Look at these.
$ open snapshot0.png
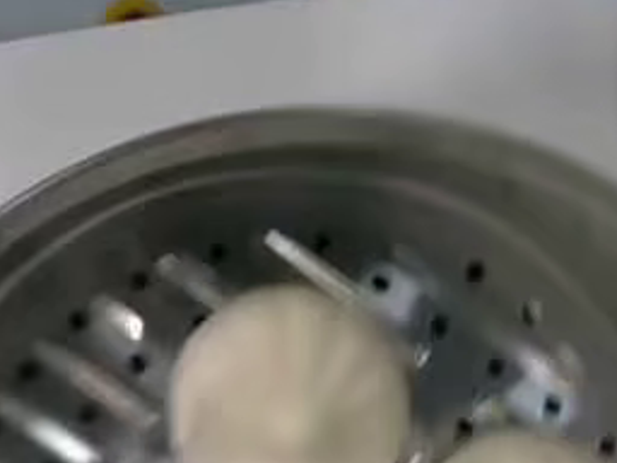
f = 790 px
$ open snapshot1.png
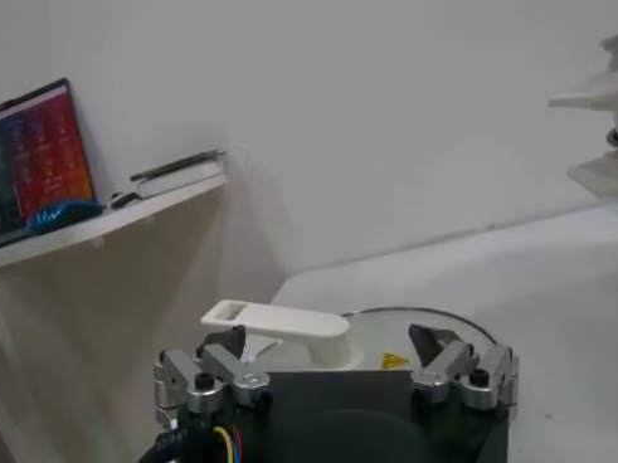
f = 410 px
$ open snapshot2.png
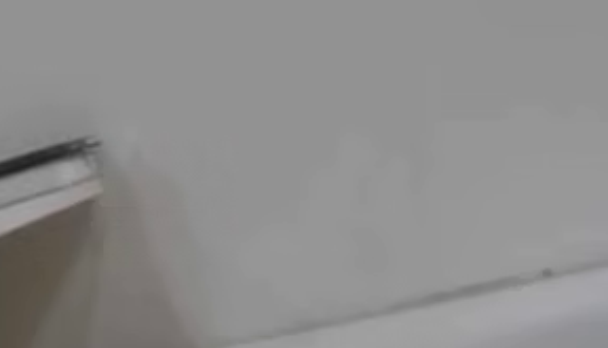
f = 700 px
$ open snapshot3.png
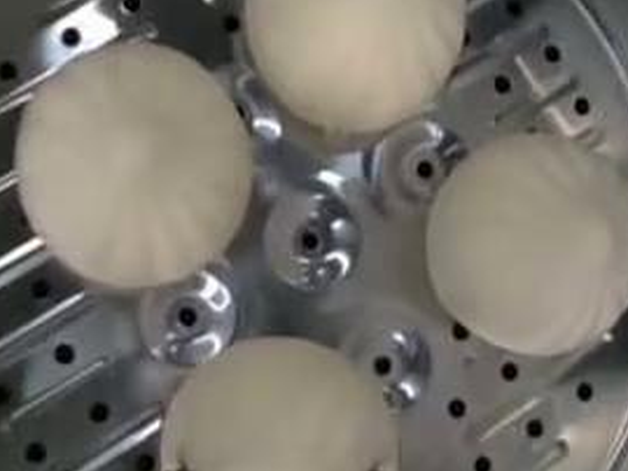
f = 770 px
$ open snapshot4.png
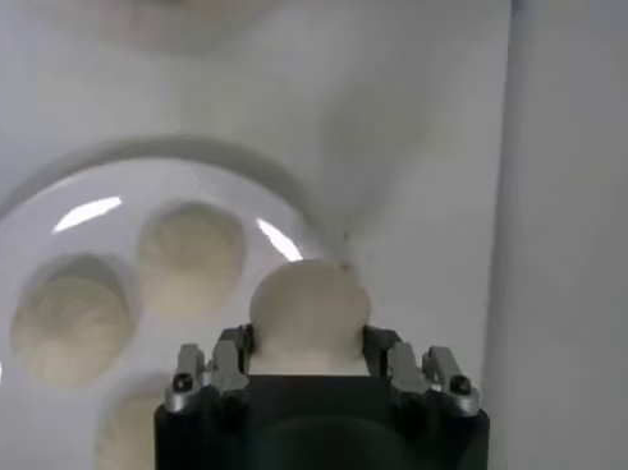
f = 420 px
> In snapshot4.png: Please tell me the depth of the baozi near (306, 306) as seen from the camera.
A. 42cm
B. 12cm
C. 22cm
C
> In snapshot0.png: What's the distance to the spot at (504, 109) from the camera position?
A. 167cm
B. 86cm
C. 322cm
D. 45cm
D
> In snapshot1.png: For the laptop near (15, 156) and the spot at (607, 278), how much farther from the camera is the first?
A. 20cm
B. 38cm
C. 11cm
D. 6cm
B
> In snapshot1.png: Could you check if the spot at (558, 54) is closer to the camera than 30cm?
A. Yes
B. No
B
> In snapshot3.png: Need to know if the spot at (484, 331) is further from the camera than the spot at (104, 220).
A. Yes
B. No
A
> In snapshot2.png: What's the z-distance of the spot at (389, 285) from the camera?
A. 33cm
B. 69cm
B
